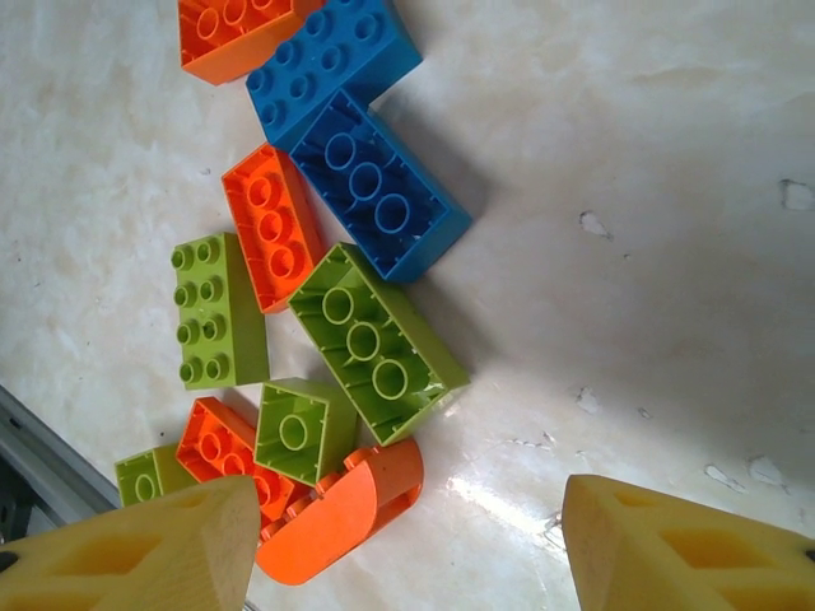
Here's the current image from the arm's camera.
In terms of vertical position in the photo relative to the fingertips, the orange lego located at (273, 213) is further up.
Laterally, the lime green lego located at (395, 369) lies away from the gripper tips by 0.4cm to the left.
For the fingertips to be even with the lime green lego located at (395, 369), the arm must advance 7.4cm.
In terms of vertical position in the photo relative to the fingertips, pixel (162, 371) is further up.
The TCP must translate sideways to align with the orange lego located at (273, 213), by 5.4cm to the left.
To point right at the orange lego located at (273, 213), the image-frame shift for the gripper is up.
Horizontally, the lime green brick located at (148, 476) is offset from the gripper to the left.
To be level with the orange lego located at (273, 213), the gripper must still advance 12.9cm.
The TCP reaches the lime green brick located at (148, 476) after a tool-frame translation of 11.6cm to the left, 9.1cm down and 9.9cm forward.
